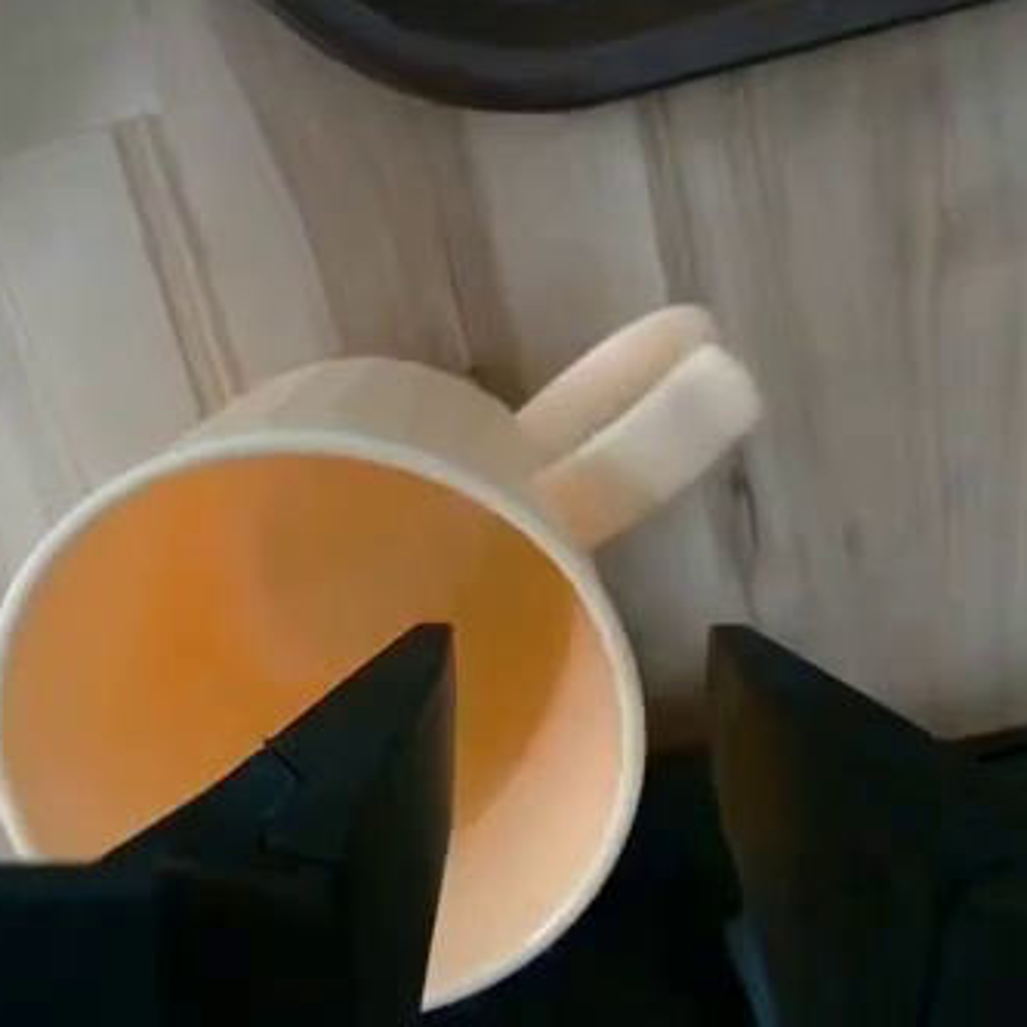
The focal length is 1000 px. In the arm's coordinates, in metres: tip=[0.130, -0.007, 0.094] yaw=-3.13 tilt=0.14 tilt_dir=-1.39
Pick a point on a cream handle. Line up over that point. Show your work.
Cream handle: at (652, 405)
Spot straight below the gripper: (588, 631)
Gap right in the image ≈ 0.008 m
Gap up in the image ≈ 0.027 m
Image right, in the arm's axes = (cos(yaw), sin(yaw)) = (cos(-3.13), sin(-3.13)) = (-1.000, -0.012)
Image up, in the arm's axes = (-sin(yaw), cos(yaw)) = (0.012, -1.000)
Move = gap right · image right + gap up · image up = 0.008 · (-1.000, -0.012) + 0.027 · (0.012, -1.000) = (-0.008, -0.027) m
New position = tip + move = (0.130, -0.007) + (-0.008, -0.027) = (0.122, -0.034) m
Length of the move = √((-0.008)² + (-0.027)²) = 0.028 m
Lined up before the move (within 0.02 m)? 0.028 ≥ 0.02, so no
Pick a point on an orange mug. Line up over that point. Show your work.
Orange mug: at (368, 507)
Spot straight below the gripper: (588, 631)
Gap right in the image ≈ -0.041 m
Gap up in the image ≈ -0.003 m
Image right, in the arm's axes = (cos(yaw), sin(yaw)) = (cos(-3.13), sin(-3.13)) = (-1.000, -0.012)
Image up, in the arm's axes = (-sin(yaw), cos(yaw)) = (0.012, -1.000)
Move = gap right · image right + gap up · image up = -0.041 · (-1.000, -0.012) + (-0.003) · (0.012, -1.000) = (0.041, 0.003) m
New position = tip + move = (0.130, -0.007) + (0.041, 0.003) = (0.171, -0.004) m
Length of the move = √(0.041² + 0.003²) = 0.041 m
Lined up before the move (within 0.02 m)? 0.041 ≥ 0.02, so no
